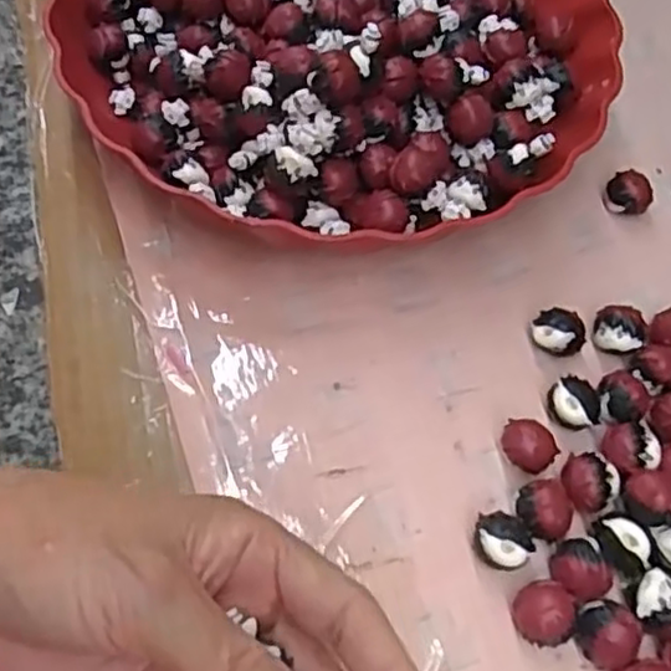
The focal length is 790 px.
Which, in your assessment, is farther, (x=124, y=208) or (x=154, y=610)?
(x=124, y=208)

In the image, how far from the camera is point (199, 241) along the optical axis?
33.0cm

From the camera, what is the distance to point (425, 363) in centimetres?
31.7

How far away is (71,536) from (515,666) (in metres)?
0.153

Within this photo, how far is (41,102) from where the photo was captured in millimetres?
358

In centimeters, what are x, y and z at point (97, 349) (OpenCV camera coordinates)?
(-9.3, 0.5, 30.6)

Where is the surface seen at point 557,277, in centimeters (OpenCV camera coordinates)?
(9.5, -2.5, 33.8)

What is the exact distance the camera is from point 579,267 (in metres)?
0.345

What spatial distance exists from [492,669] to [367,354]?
116 millimetres

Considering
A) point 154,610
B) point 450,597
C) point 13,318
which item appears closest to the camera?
point 154,610

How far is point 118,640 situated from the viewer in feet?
0.676

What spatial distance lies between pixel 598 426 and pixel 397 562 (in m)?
0.092

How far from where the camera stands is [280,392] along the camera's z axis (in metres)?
0.306

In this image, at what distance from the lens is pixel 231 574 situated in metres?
0.234

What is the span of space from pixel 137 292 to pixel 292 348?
0.224 ft

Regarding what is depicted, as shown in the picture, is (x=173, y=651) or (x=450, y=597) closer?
(x=173, y=651)

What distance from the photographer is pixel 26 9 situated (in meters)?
0.369

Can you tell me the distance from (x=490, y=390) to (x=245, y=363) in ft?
0.318

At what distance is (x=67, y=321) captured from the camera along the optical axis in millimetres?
315

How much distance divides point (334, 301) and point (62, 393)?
11.1 centimetres

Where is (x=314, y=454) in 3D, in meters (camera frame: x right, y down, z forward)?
(-0.008, 0.043, 0.298)

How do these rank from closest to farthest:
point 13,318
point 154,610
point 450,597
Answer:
1. point 154,610
2. point 450,597
3. point 13,318

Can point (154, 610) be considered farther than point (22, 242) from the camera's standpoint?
No
